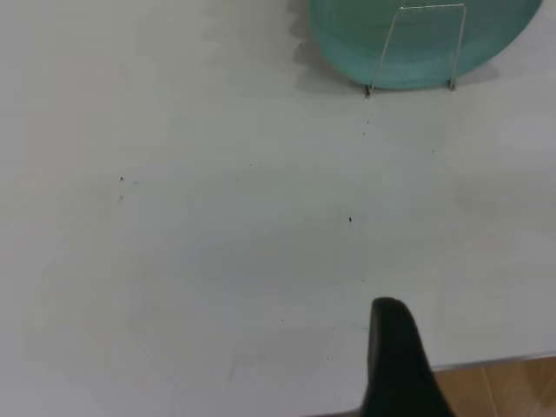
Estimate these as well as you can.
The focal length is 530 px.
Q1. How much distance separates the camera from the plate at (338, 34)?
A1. 506 millimeters.

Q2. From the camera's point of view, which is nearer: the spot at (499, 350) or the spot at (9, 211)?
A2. The spot at (499, 350).

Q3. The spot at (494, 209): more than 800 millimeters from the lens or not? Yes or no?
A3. No.

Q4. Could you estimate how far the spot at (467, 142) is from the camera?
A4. 501 millimeters.

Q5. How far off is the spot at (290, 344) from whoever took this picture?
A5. 425 millimeters.

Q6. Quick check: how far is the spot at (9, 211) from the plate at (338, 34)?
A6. 344 millimeters.

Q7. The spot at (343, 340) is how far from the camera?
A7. 425 millimeters.

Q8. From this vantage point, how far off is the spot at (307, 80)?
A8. 540 millimeters.

